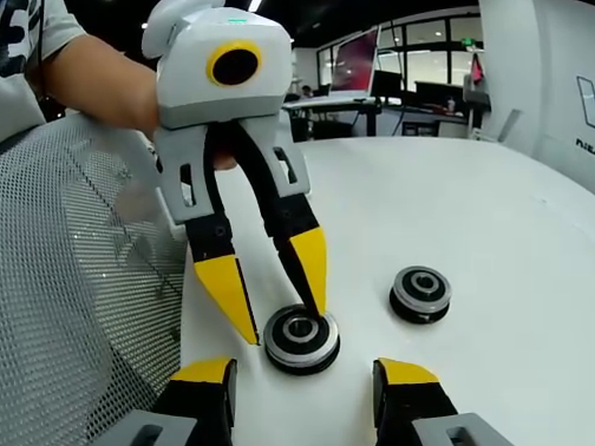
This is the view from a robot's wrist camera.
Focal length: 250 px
1. Is it the spot at pixel 461,161 or the spot at pixel 316,199 that's farther from the camera? Answer in JSON.
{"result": "spot at pixel 461,161"}
2. If I'm looking through this camera, how far away is the spot at pixel 426,184 in cm? Answer in JSON.
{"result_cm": 34.9}
3. Checking: how far is the spot at pixel 379,373 from my camera right now in cm? Answer in JSON.
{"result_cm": 9.0}
4. Please determine how far apart the spot at pixel 379,373 and the spot at pixel 279,80 are. Use cm. Answer in JSON.
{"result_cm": 15.5}
5. How far back from the lens is the spot at pixel 233,192 in cm? Answer in JSON.
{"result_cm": 35.5}
6. The spot at pixel 482,150 — depth in cm? Answer in JSON.
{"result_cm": 63.1}
7. Compute the depth of the spot at pixel 279,80 in camera coordinates. Use cm. Answer in JSON.
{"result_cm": 12.3}
